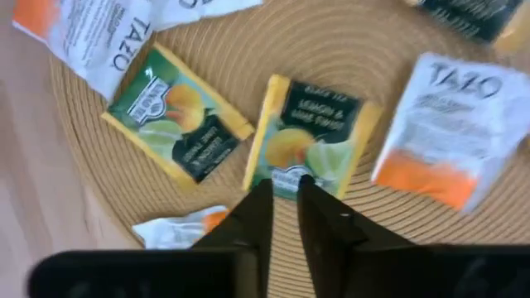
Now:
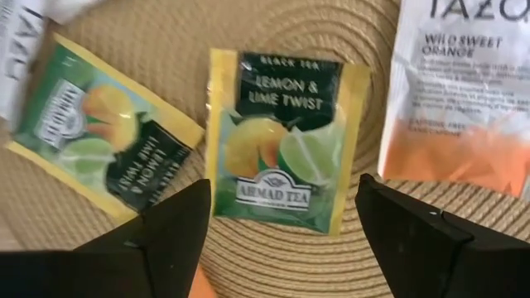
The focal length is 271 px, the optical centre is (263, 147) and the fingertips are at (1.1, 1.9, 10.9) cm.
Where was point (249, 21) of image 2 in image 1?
[302, 57]
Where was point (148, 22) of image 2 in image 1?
[226, 42]
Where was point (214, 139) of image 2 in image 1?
[260, 137]
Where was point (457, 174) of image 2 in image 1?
[423, 189]
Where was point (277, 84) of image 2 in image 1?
[314, 107]
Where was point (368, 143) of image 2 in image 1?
[368, 158]
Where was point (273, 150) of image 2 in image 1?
[303, 152]
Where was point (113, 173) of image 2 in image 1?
[179, 148]
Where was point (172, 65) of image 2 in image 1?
[237, 77]
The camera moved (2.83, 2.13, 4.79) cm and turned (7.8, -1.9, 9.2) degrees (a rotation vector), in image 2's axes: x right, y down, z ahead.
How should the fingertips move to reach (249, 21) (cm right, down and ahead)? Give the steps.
In image 1: (302, 57)
Lens distortion: small
Without the rotation = (302, 57) rotated by (-7.8, 1.9, -9.2) degrees = (298, 90)
Parallax in y = 90 - 21 = 69 px
Pixels from centre = 90 - 147 = -57 px
Depth = (focal length * move down - pixels from centre * move ahead) / parallax = (271 * 2.13 - (-57) * 4.79) / 69 = (577.23 - (-273.03)) / 69 = 850.26 / 69 = 12.3 cm
Right of the camera = (x - centre x) * depth / focal length = (249 - 263) * 12.3 / 271 = -0.6 cm
Down from the camera = (y - centre y) * depth / focal length = (21 - 147) * 12.3 / 271 = -5.7 cm
From the fingertips = (right, down, depth) - fingertips = (-0.6, -5.7, 12.3) - (1.1, 1.9, 10.9) = (-1.7, -7.6, 1.4) cm
Between the fingers? no
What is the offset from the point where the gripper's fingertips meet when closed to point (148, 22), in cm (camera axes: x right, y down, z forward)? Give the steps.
In image 1: (226, 42)
Lens distortion: small
Without the rotation = (226, 42) rotated by (-7.8, 1.9, -9.2) degrees = (224, 89)
Parallax in x = 224 - 148 = 76 px
Pixels from centre = 224 - 263 = -39 px
Depth = (focal length * move right - pixels from centre * move ahead) / parallax = (271 * 2.83 - (-39) * 4.79) / 76 = (766.93 - (-186.81)) / 76 = 953.74 / 76 = 12.5 cm
Right of the camera = (x - centre x) * depth / focal length = (148 - 263) * 12.5 / 271 = -5.3 cm
Down from the camera = (y - centre y) * depth / focal length = (22 - 147) * 12.5 / 271 = -5.8 cm
From the fingertips = (right, down, depth) - fingertips = (-5.3, -5.8, 12.5) - (1.1, 1.9, 10.9) = (-6.4, -7.7, 1.6) cm
Between the fingers? no
